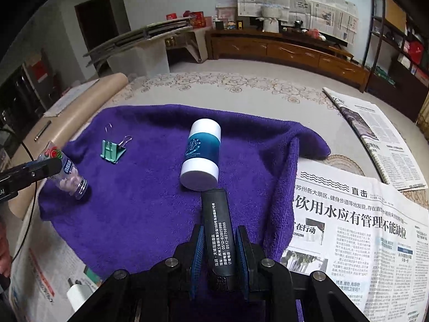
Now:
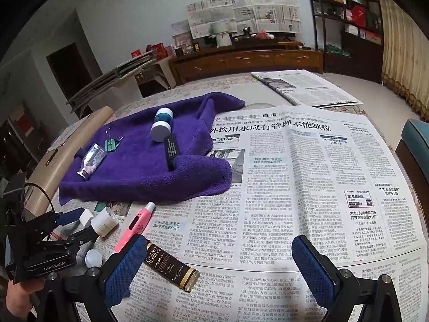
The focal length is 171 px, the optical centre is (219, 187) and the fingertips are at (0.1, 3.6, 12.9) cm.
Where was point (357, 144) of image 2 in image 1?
[416, 260]
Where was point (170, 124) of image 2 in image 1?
[217, 160]
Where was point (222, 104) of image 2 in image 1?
[305, 146]
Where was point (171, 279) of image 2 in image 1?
out of view
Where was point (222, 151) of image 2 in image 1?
[299, 256]
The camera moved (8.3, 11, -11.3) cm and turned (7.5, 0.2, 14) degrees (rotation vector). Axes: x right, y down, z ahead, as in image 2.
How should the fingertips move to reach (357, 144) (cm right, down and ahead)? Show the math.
Match in image 1: (416, 260)
Lens distortion: too large to triangulate
Depth by eye ≈ 19.1 cm
Right of the camera ≈ 21.1 cm
Down from the camera ≈ -6.5 cm
Offset = (right, down, depth) - fingertips = (21.1, -6.5, 19.1) - (0.1, 3.6, 12.9) = (21.0, -10.1, 6.2) cm
Between the fingers? no
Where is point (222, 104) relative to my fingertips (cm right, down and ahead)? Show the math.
Match in image 1: (305, 146)
Lens distortion: too large to triangulate
Depth by eye ≈ 29.4 cm
Right of the camera ≈ 0.5 cm
Down from the camera ≈ -15.5 cm
Offset = (right, down, depth) - fingertips = (0.5, -15.5, 29.4) - (0.1, 3.6, 12.9) = (0.4, -19.1, 16.5) cm
Between the fingers? no
